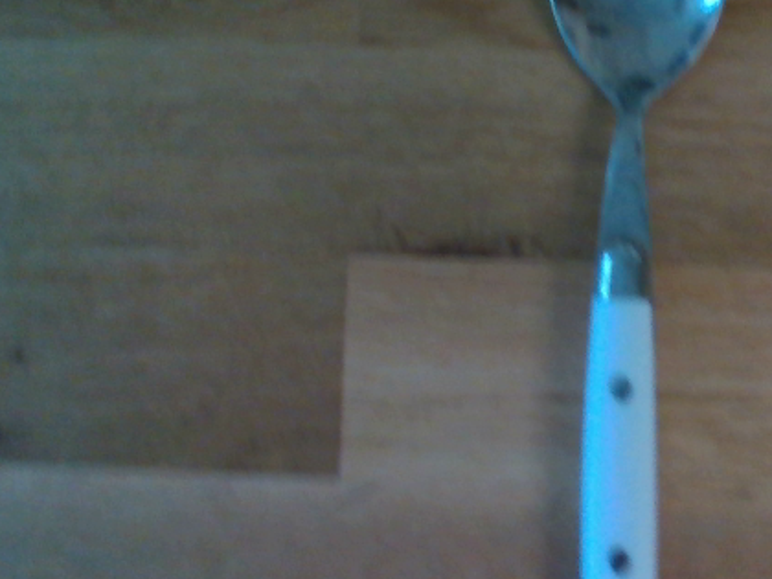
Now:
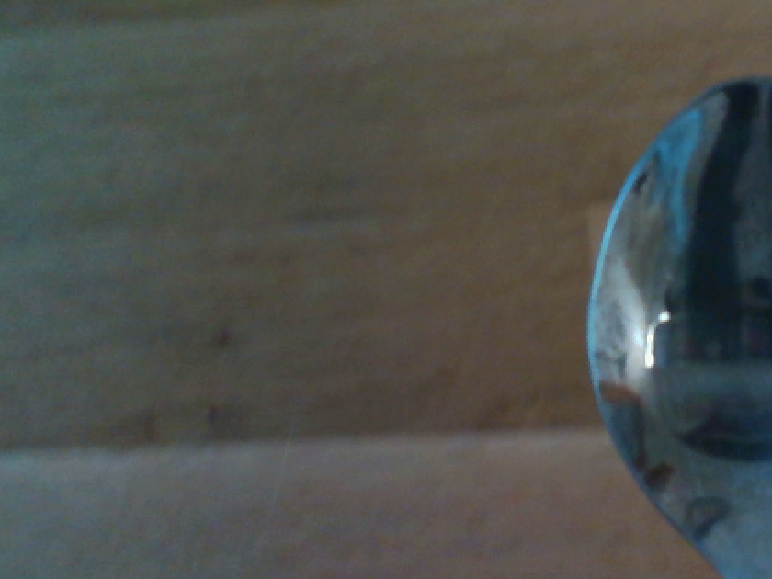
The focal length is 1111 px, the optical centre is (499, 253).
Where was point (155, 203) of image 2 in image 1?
out of view
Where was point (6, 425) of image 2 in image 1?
out of view
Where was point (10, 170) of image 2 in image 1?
out of view
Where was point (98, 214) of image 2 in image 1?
out of view
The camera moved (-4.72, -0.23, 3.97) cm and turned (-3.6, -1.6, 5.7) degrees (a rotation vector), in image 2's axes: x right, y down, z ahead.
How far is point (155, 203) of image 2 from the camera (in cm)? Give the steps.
Same point in image 1: out of view, so can't triangulate
Depth ≈ 24.1 cm
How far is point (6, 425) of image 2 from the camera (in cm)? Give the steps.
Same point in image 1: out of view, so can't triangulate
Depth ≈ 24.2 cm
